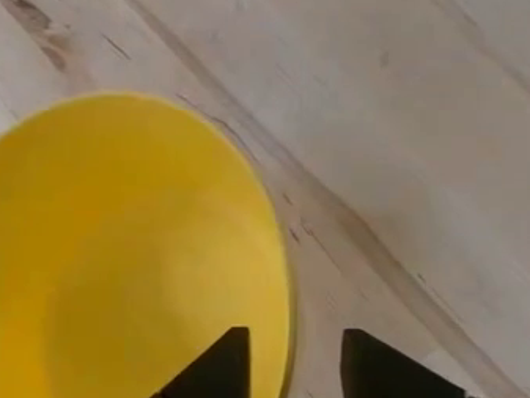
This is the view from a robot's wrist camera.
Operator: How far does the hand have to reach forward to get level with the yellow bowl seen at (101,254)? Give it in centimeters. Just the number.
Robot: 6.5
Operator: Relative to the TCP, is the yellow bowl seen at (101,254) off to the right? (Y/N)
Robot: N
